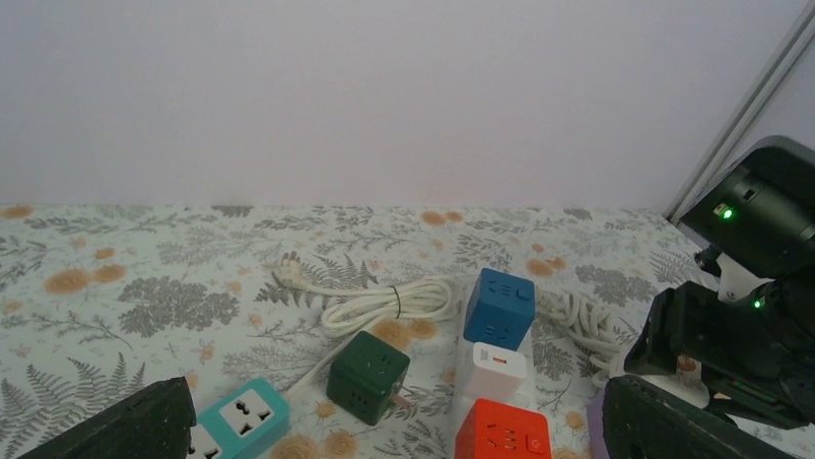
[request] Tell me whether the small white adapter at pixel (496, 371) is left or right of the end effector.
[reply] right
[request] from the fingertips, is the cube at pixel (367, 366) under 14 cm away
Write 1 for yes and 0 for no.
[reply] 0
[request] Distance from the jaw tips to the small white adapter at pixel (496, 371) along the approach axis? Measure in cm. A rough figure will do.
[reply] 24 cm
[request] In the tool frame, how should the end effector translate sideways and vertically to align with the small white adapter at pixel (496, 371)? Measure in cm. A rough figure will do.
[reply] right: 9 cm; down: 20 cm
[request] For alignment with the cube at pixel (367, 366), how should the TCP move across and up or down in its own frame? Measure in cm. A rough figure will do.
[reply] left: 2 cm; down: 20 cm
